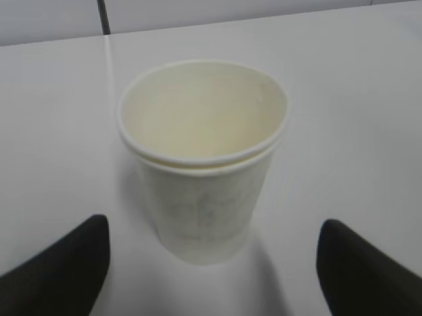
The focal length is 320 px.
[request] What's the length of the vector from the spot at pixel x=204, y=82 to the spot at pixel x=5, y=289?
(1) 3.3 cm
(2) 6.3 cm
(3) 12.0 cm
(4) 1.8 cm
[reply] (3) 12.0 cm
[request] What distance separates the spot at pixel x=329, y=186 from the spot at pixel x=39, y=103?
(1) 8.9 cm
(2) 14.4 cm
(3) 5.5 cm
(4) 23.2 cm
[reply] (4) 23.2 cm
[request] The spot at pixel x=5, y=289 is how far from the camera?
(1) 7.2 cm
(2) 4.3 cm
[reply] (1) 7.2 cm
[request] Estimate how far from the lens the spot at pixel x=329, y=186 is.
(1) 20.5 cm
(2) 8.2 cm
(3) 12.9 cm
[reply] (1) 20.5 cm
